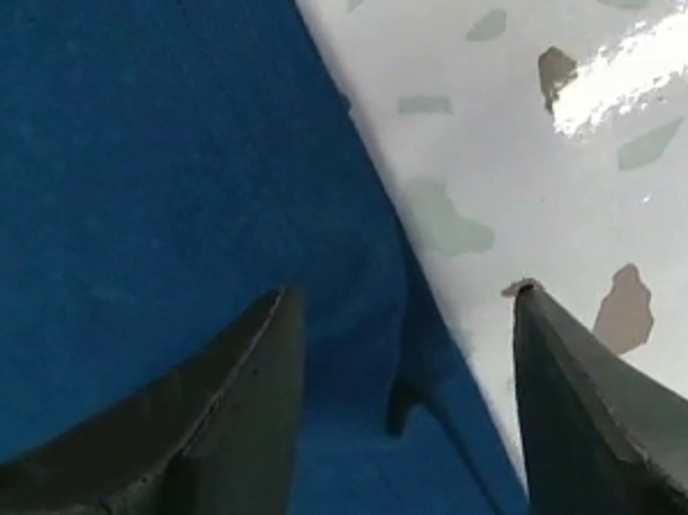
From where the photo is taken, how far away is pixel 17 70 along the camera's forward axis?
17.8 centimetres

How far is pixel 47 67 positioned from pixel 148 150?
25mm

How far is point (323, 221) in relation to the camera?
18.6cm

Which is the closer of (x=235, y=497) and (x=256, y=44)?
(x=235, y=497)

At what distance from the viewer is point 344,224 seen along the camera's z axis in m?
0.19

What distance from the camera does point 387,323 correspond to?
0.638ft

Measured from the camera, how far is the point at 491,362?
198 mm

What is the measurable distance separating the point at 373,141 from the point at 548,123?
1.37 inches

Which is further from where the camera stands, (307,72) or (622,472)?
(307,72)

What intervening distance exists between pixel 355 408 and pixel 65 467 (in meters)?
0.13

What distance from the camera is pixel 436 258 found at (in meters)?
0.19

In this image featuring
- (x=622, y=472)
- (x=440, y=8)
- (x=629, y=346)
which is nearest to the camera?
(x=622, y=472)

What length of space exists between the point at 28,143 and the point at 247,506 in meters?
0.11

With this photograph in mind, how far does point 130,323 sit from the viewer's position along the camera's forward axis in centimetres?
20.1

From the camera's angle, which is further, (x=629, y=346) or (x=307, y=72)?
(x=629, y=346)

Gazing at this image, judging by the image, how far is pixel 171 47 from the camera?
0.17m

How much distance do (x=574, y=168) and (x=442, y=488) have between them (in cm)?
8.0

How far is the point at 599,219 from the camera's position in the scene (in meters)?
0.18

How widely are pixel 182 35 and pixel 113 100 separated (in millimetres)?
19

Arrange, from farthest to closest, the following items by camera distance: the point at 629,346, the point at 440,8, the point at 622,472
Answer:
the point at 629,346
the point at 440,8
the point at 622,472

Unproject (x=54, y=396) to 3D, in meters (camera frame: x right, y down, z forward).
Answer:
(-0.065, 0.031, 0.210)

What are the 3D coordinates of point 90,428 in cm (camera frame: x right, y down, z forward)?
(-2.5, 1.7, 9.2)

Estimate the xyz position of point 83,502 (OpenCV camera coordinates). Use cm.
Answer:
(-1.8, 1.7, 6.6)
